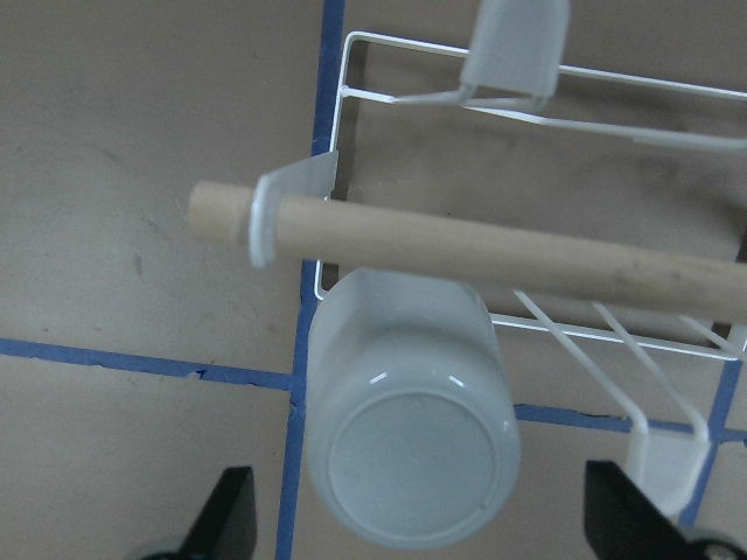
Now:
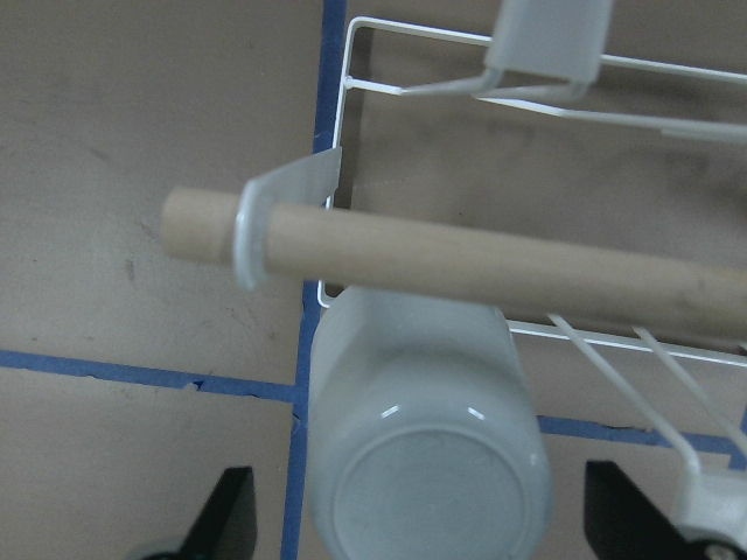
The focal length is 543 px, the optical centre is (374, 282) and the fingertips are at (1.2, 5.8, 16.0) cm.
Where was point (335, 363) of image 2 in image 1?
[331, 341]
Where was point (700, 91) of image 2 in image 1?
[670, 102]
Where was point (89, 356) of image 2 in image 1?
[97, 346]
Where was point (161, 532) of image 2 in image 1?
[163, 516]
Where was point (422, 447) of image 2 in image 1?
[407, 408]
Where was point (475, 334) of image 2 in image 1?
[456, 315]
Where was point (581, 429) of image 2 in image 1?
[561, 417]
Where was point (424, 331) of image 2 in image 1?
[410, 313]
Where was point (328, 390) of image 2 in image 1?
[324, 364]
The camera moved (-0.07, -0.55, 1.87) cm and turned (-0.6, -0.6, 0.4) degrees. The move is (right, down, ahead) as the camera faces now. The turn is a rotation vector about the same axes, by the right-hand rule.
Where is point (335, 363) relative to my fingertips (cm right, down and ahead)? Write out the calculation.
In image 1: (331, 341)
Lens distortion: small
Without the rotation = (331, 341) rotated by (0.6, 0.6, -0.4) degrees = (337, 335)
Parallax in y = 335 - 363 = -28 px
Pixels from centre = 335 - 282 = 53 px
Depth = (focal length × move down - pixels from centre × move ahead) / parallax = (543 × (-0.55) - 53 × 1.87) / (-28) = (-298.65 - 99.11) / (-28) = -397.76 / (-28) = 14.2 cm
Right of the camera = (x - centre x) × depth / focal length = (335 - 374) × 14.2 / 543 = -1.0 cm
Down from the camera = (y - centre y) × depth / focal length = (363 - 282) × 14.2 / 543 = 2.1 cm
From the fingertips = (right, down, depth) - fingertips = (-1.0, 2.1, 14.2) - (1.2, 5.8, 16.0) = (-2.2, -3.7, -1.8) cm
Would the fingertips close on that exact spot? no
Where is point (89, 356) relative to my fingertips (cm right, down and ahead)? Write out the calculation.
In image 1: (97, 346)
Lens distortion: small
Without the rotation = (97, 346) rotated by (0.6, 0.6, -0.4) degrees = (105, 342)
Parallax in x = 105 - 89 = 16 px
Pixels from centre = 105 - 374 = -269 px
Depth = (focal length × move right - pixels from centre × move ahead) / parallax = (543 × (-0.07) - (-269) × 1.87) / 16 = (-38.01 - (-503.03)) / 16 = 465.02 / 16 = 29.1 cm
Right of the camera = (x - centre x) × depth / focal length = (89 - 374) × 29.1 / 543 = -15.3 cm
Down from the camera = (y - centre y) × depth / focal length = (356 - 282) × 29.1 / 543 = 4.0 cm
From the fingertips = (right, down, depth) - fingertips = (-15.3, 4.0, 29.1) - (1.2, 5.8, 16.0) = (-16.5, -1.8, 13.1) cm
Would the fingertips close on that exact spot? no
